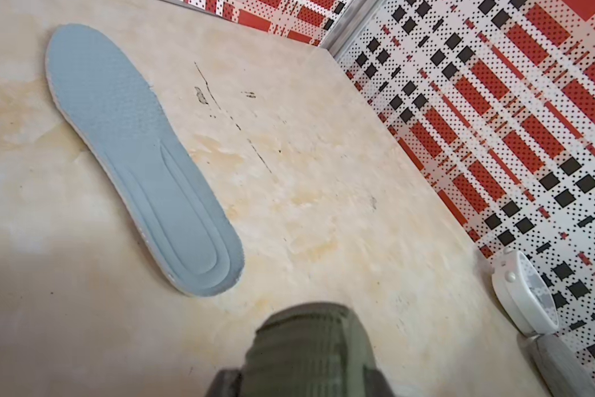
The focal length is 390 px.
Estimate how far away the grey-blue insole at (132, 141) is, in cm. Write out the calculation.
True size ≈ 23.3 cm
Opposite edges: (59, 27), (226, 288)
Size in the image = √((226 − 59)² + (288 − 27)²) = 310 px
Depth = focal length × true size / size in the image = 390 × 23.3 / 310 = 29.3 cm
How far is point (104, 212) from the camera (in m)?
0.242
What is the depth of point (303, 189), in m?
0.394
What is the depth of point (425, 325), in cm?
38.3
